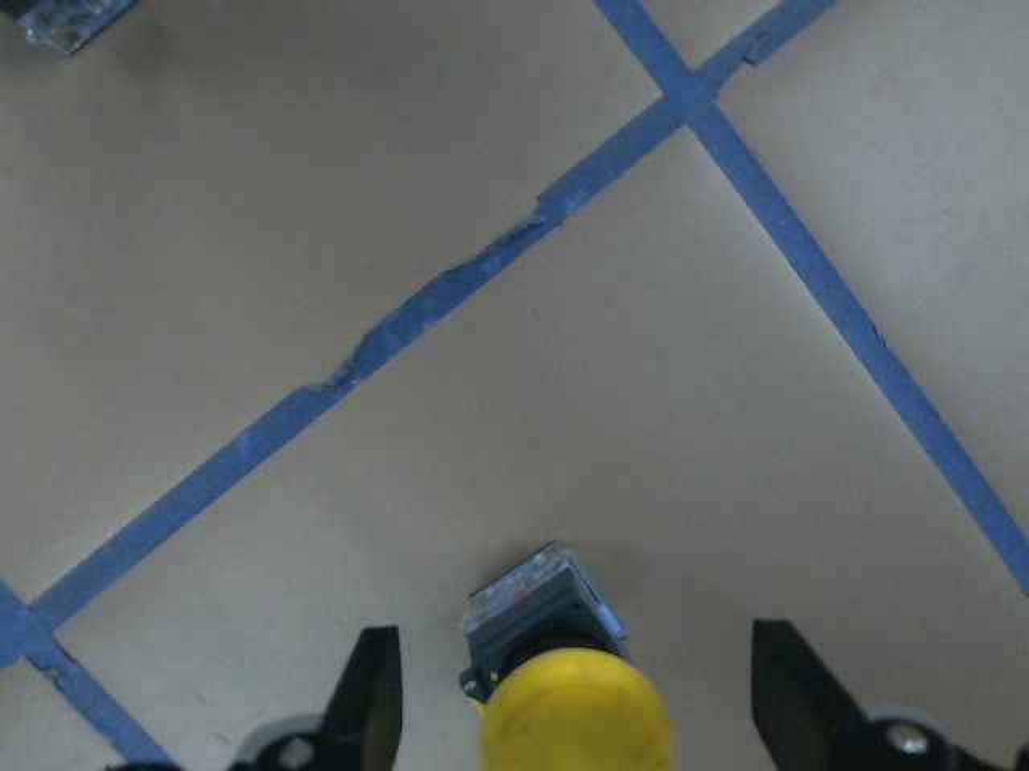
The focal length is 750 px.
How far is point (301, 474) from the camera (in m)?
0.21
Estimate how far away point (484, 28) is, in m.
0.20
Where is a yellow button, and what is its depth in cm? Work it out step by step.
Location: (576, 710)
Endpoints: (484, 709), (664, 709)
Span in the image = 664 − 484 = 180 px
Real span ≈ 3.6 cm
Depth = focal length × real span / span in the image = 750 × 3.6 / 180 = 15.0 cm
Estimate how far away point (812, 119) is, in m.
0.21
